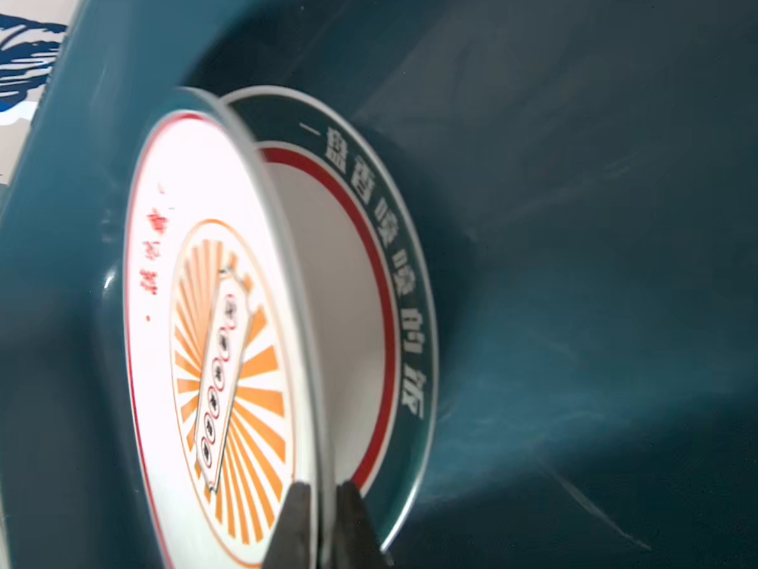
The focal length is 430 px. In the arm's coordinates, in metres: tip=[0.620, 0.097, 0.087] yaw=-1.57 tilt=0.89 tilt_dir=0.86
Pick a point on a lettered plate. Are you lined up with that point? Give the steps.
Lettered plate: at (407, 279)
Spot straight below the gripper: (394, 461)
Error right in the picture ≈ 0.005 m
Error up in the picture ≈ 0.046 m
Picture right, in the arm's axes = (cos(yaw), sin(yaw)) = (cos(-1.57), sin(-1.57)) = (0.001, -1.000)
Picture up, in the arm's axes = (-sin(yaw), cos(yaw)) = (1.000, 0.001)
Move = error right · picture right + error up · picture up = 0.005 · (0.001, -1.000) + 0.046 · (1.000, 0.001) = (0.046, -0.005) m
Goal = tip + move = (0.620, 0.097) + (0.046, -0.005) = (0.666, 0.092) m
Distance to move = √(0.046² + (-0.005)²) = 0.046 m
Lined up (within 0.02 m)? 0.046 ≥ 0.02, so no
